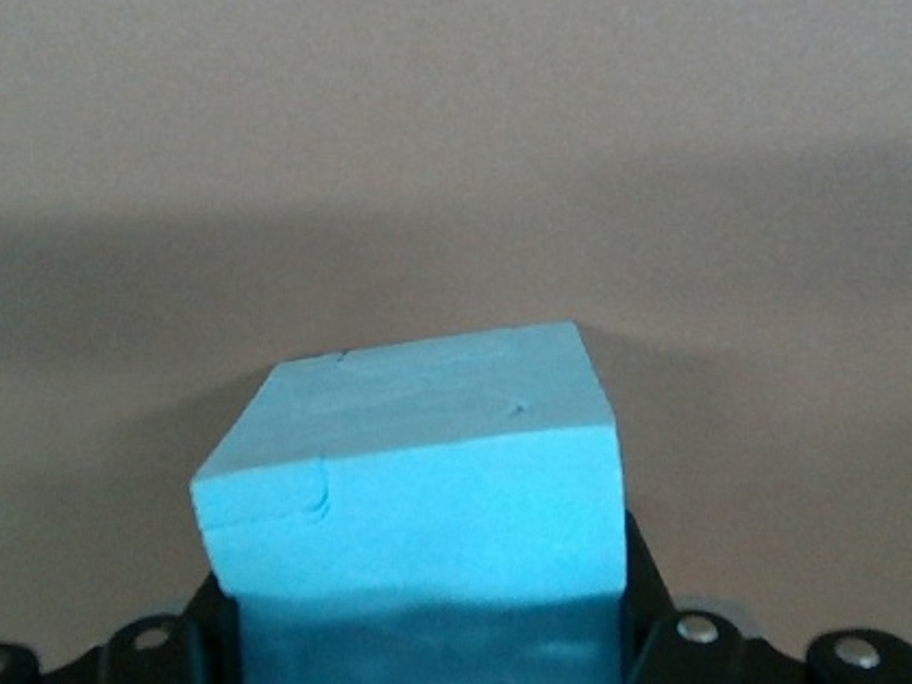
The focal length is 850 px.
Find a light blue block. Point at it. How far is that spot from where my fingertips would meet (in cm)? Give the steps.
Where the fingertips would meet: at (443, 541), depth ≈ 16.4 cm
Light blue block: at (410, 504), depth ≈ 11.5 cm
Forward = object depth - fingertip depth = 11.5 - 16.4 = -4.9 cm
Right of the fingertips ≈ -0.1 cm
Down from the fingertips ≈ -2.3 cm
Distance = √(forward² + right² + down²) = √((-4.9)² + (-0.1)² + (-2.3)²) = 5.4 cm
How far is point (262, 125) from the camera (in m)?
0.167
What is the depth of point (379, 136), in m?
0.167
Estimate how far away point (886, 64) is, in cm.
16.3
